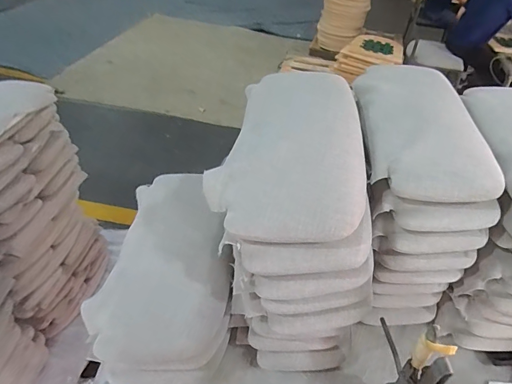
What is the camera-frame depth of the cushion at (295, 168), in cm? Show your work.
Edges: (287, 71), (286, 243)
Physical size across the line of sight ~ 29.2 cm
Size in the image = sqrt((287 - 286)**2 + (243 - 71)**2) = 172 px
Focal length ~ 360 px
Depth = focal length * physical size / size in the image = 360 * 29.2 / 172 = 61.1 cm
